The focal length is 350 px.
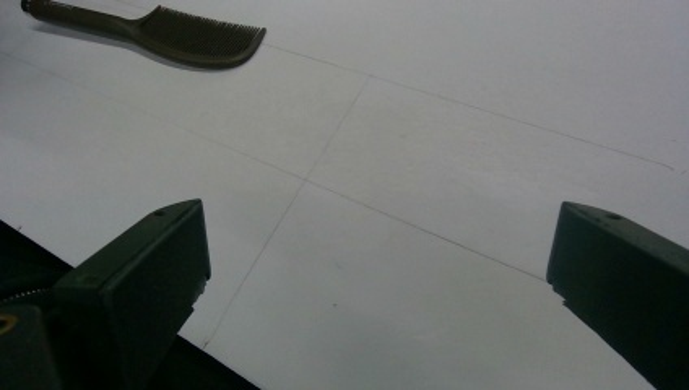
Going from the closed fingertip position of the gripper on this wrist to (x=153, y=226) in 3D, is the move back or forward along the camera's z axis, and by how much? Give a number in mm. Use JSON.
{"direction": "back", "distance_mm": 33}

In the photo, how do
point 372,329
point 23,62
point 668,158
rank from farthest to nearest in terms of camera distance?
point 23,62, point 668,158, point 372,329

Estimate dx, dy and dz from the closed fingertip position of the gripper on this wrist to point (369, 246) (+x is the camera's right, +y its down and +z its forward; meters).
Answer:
(0.006, 0.022, 0.085)

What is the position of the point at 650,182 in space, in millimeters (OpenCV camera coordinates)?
(172, -7, 196)

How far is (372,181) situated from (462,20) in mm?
152

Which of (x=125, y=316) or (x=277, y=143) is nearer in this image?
(x=125, y=316)

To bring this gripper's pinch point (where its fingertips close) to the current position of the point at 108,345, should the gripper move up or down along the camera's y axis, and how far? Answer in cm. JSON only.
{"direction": "down", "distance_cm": 1.9}

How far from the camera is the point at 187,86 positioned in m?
0.266

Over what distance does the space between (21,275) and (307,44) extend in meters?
0.239

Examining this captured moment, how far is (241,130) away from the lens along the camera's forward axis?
0.793 feet

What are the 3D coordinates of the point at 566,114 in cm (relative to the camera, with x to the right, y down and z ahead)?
(14.0, -5.0, 22.1)

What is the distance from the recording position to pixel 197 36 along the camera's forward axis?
0.282 m

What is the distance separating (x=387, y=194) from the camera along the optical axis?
0.210 metres

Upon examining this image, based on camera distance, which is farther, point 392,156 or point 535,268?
point 392,156

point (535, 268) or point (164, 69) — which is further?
point (164, 69)

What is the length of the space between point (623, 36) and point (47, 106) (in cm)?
42.6

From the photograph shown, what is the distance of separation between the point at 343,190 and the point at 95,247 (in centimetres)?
15.5

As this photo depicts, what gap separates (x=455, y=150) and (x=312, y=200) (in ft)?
0.306

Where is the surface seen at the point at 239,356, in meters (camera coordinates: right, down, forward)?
(-0.053, 0.082, 0.179)

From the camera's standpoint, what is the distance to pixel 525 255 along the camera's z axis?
0.186 m

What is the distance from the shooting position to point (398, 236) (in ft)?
0.649

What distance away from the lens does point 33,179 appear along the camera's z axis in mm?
242

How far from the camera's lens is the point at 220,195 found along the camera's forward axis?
221mm

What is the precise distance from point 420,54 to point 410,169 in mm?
97

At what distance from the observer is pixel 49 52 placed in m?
0.301

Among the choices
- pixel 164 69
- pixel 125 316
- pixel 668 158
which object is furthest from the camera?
pixel 164 69

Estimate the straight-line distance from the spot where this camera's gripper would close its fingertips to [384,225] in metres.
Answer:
0.091
